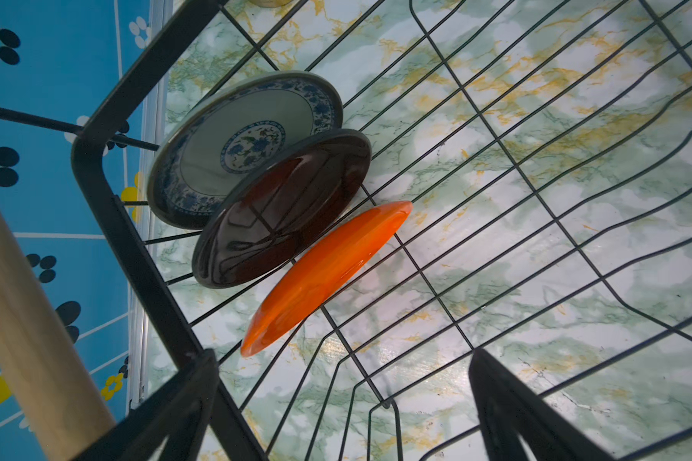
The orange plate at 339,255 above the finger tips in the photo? Yes.
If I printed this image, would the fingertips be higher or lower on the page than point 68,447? The fingertips are higher in the image.
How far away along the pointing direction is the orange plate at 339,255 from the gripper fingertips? It's 5.2 cm.
